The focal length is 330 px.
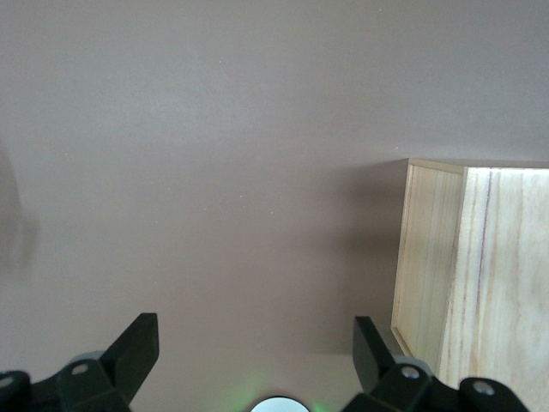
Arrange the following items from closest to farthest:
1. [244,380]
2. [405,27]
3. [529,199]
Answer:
[529,199] → [405,27] → [244,380]

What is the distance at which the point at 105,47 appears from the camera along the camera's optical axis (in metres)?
0.593

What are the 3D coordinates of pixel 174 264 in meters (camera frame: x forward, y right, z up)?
(0.668, -0.206, -0.111)

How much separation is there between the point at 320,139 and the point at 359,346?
1.668 ft

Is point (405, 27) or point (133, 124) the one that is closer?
point (405, 27)

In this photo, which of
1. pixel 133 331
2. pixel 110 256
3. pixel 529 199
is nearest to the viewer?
pixel 133 331

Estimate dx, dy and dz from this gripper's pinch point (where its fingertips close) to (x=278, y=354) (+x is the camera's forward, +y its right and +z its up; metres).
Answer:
(0.533, 0.013, -0.241)

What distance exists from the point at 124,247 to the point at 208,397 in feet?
1.231

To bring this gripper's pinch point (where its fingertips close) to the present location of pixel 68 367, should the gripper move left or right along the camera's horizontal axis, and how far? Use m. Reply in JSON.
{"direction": "left", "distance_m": 0.056}

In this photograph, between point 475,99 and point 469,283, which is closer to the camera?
point 469,283

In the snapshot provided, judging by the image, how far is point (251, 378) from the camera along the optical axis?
710 millimetres

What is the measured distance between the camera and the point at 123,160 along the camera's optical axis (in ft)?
2.071

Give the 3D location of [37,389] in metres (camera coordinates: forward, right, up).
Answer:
(0.101, -0.074, -0.055)

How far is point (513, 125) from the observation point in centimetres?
59.5

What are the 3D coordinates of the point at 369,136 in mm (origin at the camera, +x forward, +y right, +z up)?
(607, 168, 133)

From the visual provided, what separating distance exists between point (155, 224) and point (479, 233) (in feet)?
1.798

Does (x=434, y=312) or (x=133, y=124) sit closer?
(x=434, y=312)

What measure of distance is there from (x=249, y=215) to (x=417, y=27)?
44.8cm

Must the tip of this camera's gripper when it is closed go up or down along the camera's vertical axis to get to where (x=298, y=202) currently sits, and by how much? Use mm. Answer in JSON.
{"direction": "up", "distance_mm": 77}

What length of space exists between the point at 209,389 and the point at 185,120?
1.857ft

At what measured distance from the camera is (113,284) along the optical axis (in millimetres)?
680

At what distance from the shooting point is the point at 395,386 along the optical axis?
0.104 meters

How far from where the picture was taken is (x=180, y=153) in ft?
2.050

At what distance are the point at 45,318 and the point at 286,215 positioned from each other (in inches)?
22.02

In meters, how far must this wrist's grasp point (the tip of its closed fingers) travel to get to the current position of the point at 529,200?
0.414

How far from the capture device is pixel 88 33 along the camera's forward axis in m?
0.589

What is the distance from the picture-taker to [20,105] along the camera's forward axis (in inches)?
24.31
